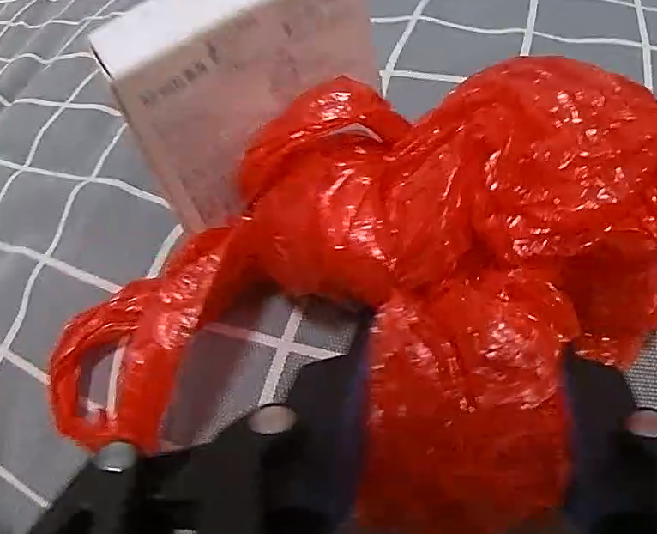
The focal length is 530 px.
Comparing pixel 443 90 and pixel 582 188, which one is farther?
pixel 443 90

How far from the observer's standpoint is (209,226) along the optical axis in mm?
141

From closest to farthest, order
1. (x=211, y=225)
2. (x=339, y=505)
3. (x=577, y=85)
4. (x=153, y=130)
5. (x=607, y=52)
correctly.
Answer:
1. (x=339, y=505)
2. (x=577, y=85)
3. (x=153, y=130)
4. (x=211, y=225)
5. (x=607, y=52)

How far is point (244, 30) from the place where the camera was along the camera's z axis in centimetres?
11.5

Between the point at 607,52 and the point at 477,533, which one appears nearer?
the point at 477,533

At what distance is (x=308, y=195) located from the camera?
118mm

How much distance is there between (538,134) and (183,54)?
3.15 inches

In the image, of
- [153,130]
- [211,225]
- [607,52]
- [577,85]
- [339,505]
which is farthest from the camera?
[607,52]

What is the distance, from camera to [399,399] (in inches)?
3.58

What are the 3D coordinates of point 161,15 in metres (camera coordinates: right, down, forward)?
(-0.045, -0.060, 0.119)

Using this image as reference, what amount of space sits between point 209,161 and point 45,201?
10.4 centimetres

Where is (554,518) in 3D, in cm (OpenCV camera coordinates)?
(4.8, 6.0, 10.4)

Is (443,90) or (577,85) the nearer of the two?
(577,85)

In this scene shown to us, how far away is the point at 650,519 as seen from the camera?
2.17 inches

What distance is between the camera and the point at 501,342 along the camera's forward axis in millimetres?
86

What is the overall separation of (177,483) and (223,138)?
0.08 metres

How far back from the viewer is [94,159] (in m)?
0.20

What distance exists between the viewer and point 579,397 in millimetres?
79

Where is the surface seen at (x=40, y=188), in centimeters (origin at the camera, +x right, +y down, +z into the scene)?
(-12.2, -2.7, 19.5)

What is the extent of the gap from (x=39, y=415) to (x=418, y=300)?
12.7cm

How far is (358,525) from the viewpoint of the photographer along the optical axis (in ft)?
0.38

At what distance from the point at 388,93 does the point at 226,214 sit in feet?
0.27

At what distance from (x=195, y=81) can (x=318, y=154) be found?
0.04 m
